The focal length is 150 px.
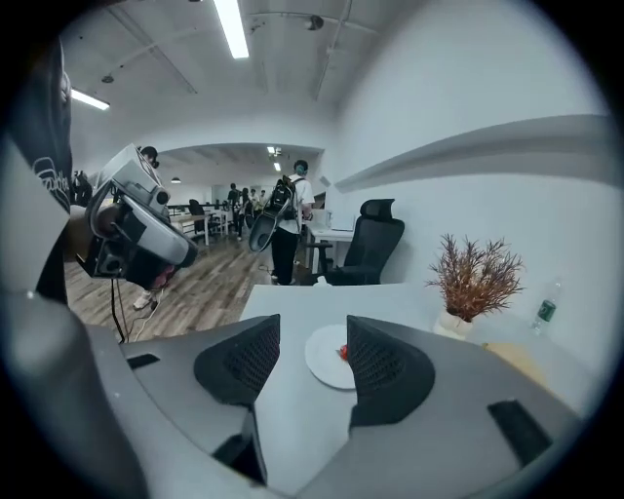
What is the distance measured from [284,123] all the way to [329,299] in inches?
114.58

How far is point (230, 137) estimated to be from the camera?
6.618 ft

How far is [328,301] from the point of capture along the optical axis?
44.2cm

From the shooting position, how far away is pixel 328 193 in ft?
8.790

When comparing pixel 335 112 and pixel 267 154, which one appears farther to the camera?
pixel 267 154

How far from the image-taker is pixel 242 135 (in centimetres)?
204.9

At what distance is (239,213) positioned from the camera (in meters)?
4.021

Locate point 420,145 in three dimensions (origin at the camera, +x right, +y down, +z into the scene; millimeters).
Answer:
(653, -612, 663)

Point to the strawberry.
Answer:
[343,354]

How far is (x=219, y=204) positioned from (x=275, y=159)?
7.334ft

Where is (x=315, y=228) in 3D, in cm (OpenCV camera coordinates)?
(4.5, -25.1, 194.5)

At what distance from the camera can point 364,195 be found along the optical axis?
1.691 m

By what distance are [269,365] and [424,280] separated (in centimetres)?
108.8

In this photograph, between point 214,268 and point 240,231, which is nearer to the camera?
point 214,268

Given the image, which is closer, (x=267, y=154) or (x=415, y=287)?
(x=415, y=287)

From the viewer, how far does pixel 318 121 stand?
2.185 metres

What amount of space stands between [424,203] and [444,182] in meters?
0.194

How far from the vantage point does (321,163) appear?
2.618 meters
